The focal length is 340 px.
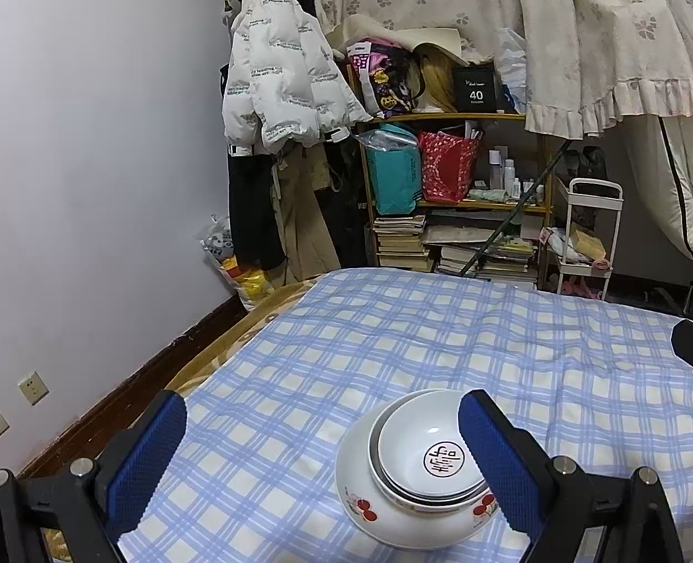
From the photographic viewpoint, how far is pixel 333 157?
131.9 cm

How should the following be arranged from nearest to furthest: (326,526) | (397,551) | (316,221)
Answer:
(397,551) < (326,526) < (316,221)

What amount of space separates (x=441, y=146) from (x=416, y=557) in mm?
1142

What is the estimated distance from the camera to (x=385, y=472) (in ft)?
0.86

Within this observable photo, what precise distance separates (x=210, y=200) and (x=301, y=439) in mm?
1168

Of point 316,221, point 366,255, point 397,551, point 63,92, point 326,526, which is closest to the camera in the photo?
point 397,551

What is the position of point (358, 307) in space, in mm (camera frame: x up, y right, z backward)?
(-48, 22, -627)

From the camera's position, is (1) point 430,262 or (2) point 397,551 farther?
(1) point 430,262

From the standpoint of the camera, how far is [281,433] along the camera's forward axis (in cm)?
39.0

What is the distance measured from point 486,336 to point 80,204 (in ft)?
3.84

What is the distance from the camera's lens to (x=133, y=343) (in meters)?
1.06

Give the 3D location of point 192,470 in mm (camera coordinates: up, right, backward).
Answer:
(-226, -183, -335)

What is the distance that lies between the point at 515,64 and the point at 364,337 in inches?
39.80

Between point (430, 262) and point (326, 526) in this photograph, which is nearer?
point (326, 526)

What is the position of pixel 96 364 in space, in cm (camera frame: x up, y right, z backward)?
(-28.0, -86.2, -92.7)

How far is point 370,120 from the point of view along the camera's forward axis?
1.11m

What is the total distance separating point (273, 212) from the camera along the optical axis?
4.013 ft

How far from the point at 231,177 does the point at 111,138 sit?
478mm

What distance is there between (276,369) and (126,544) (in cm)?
34.3

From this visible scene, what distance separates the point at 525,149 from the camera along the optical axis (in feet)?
3.86

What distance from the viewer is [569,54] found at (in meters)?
0.71

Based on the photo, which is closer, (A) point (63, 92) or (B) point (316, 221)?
(A) point (63, 92)

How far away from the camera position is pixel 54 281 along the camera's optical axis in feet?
2.56
